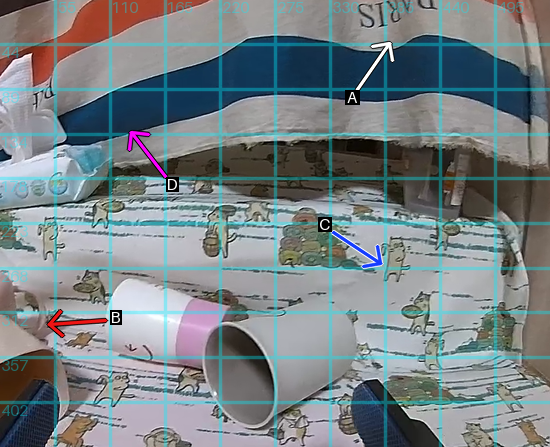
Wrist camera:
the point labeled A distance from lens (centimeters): 36.9
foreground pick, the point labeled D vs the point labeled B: point labeled B
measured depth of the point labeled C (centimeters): 38.4
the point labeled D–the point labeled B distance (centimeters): 26.8
